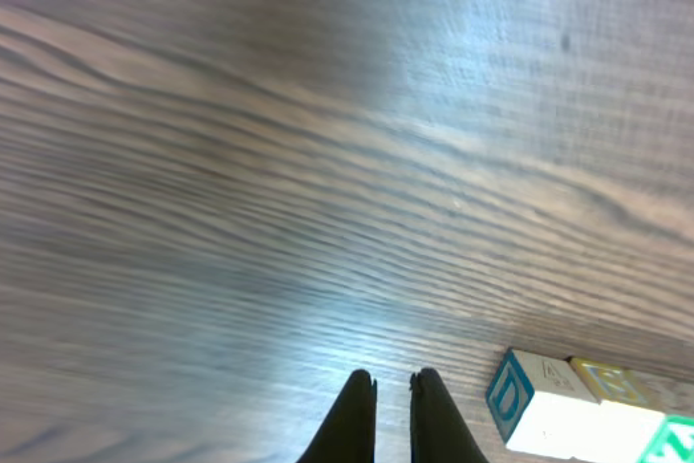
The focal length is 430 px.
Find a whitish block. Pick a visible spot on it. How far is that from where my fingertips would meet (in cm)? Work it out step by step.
Where the fingertips would meet: pixel (383, 392), depth ~ 9.5 cm
Whitish block: pixel (540, 402), depth ~ 16.9 cm
Ahead = object depth - fingertip depth = 16.9 - 9.5 = 7.4 cm
Right of the fingertips ~ 6.1 cm
Down from the fingertips ~ 3.0 cm
Straight-line distance = sqrt(ahead**2 + right**2 + down**2) = sqrt(7.4**2 + 6.1**2 + 3.0**2) = 10.0 cm
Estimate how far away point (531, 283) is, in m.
0.183
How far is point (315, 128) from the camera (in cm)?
15.1
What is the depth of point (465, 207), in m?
0.167
